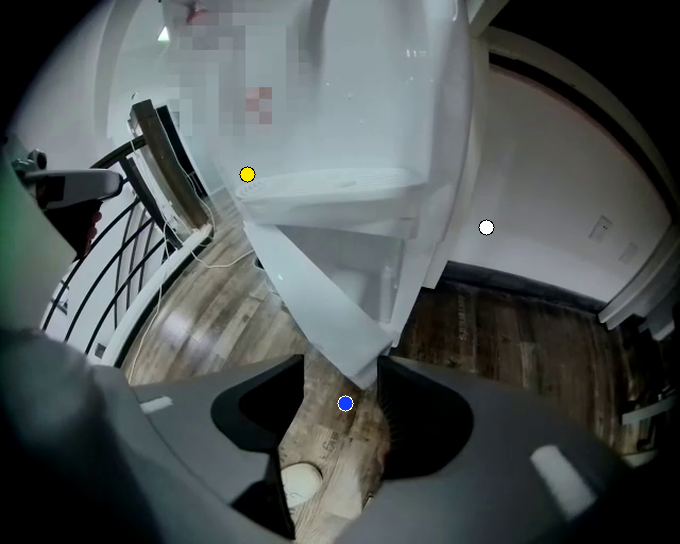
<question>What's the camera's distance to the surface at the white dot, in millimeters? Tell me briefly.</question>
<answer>The depth is 358 mm.</answer>
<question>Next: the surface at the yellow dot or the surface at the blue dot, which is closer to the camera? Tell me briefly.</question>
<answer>That would be the surface at the yellow dot.</answer>
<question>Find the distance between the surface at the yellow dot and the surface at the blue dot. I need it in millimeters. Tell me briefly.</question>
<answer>Approximately 530 mm.</answer>
